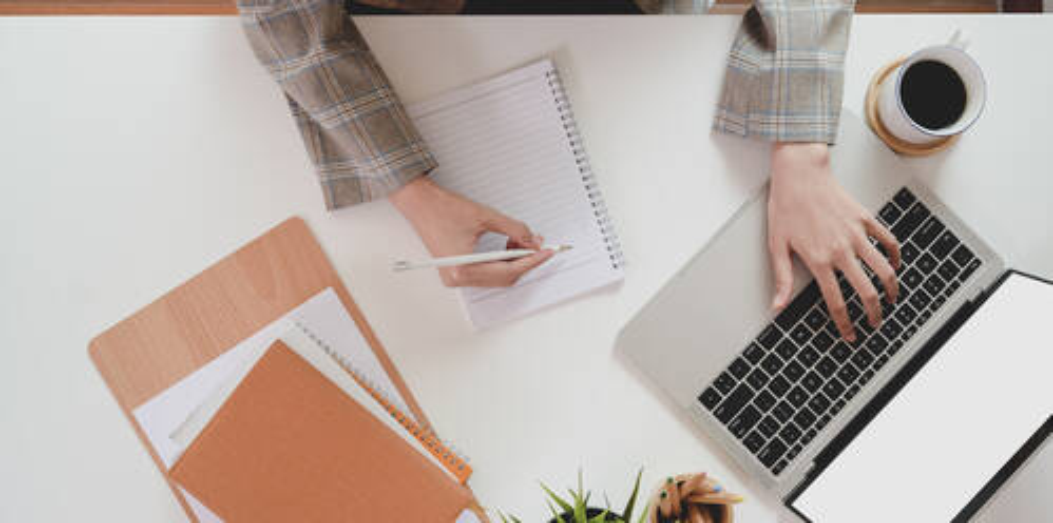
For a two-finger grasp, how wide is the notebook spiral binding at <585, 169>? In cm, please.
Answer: 1.2
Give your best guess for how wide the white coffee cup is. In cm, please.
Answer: 7.9
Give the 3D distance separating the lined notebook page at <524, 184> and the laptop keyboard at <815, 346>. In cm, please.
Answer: 29.8
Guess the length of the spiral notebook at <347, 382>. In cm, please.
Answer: 23.0
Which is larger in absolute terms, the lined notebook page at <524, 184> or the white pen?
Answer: lined notebook page
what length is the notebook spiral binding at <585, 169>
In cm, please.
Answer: 19.1
